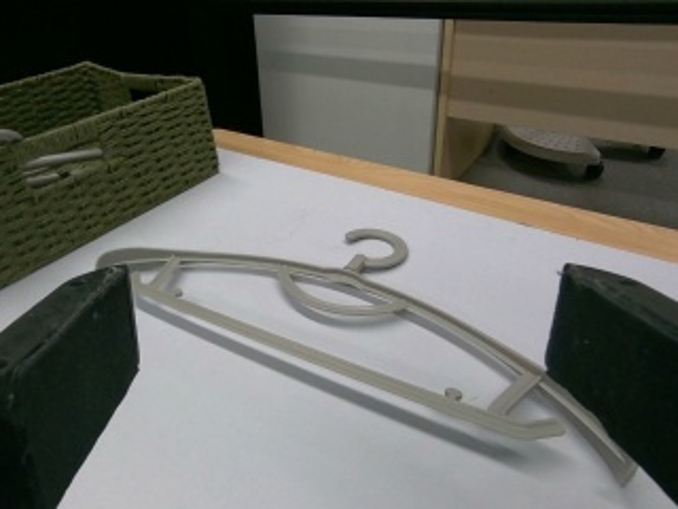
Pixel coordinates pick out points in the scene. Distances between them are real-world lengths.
The vector from the spot at 554,71 to the spot at 310,478 has a length of 1.382 m.
Taking the spot at 676,281 as the reference, the spot at 94,83 is farther away by 0.269 m.
The z-distance from the camera to the spot at 554,71 is 1.323 m.
Out of the spot at 422,378 and the spot at 170,158, the one further from the camera is the spot at 170,158.
The estimated depth of the spot at 450,323 from the camera is 0.347 m.
